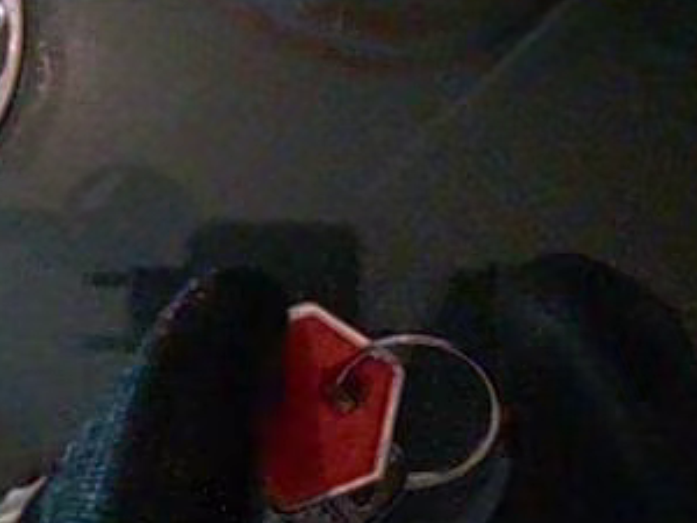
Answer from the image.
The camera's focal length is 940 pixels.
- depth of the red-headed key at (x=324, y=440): 4.3 inches
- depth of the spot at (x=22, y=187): 4.7 inches
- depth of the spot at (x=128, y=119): 4.7 inches
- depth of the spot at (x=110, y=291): 4.8 inches
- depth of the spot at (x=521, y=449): 4.1 inches
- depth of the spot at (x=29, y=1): 4.7 inches
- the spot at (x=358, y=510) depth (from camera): 4.5 inches
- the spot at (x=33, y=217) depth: 4.7 inches
